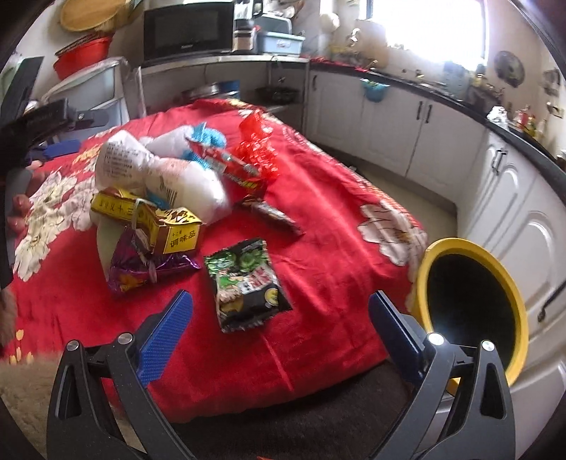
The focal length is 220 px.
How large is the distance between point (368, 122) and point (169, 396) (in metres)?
1.56

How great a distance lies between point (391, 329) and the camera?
7.9cm

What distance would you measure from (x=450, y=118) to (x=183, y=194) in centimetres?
142.3

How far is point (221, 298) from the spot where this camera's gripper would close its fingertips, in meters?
0.04

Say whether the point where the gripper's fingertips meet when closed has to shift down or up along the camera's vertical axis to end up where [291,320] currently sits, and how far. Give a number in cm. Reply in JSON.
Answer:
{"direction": "down", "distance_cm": 2.7}

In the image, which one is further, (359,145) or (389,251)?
(359,145)

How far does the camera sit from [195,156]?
21.2 centimetres

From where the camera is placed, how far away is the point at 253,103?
4.215 feet

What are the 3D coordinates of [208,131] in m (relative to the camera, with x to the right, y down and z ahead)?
(-0.102, -0.143, 0.271)

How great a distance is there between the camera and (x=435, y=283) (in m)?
0.30

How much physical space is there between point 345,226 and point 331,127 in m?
1.48

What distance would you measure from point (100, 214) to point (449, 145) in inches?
60.13

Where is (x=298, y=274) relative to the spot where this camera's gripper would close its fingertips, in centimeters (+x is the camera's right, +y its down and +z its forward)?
(1.2, -0.3, 4.3)

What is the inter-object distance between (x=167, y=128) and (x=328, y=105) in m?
1.27

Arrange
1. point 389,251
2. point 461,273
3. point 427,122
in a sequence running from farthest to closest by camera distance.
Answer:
point 427,122 → point 461,273 → point 389,251

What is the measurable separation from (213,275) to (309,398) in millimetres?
139

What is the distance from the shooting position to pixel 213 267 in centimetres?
16.0

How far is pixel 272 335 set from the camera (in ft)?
0.46

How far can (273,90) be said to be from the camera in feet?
4.17

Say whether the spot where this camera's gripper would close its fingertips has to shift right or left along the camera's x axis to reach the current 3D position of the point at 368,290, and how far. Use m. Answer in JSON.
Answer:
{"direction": "right", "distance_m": 0.074}

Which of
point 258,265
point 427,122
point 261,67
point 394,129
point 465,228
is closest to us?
point 258,265

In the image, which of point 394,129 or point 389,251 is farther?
point 394,129

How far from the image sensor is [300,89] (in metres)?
1.36

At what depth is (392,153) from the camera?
1.26 meters

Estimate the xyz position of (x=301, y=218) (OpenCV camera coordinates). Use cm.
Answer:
(2.0, -1.5, 22.0)

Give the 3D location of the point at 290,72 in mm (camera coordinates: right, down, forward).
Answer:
(72, -1211, 1320)

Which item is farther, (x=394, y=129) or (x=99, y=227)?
(x=394, y=129)
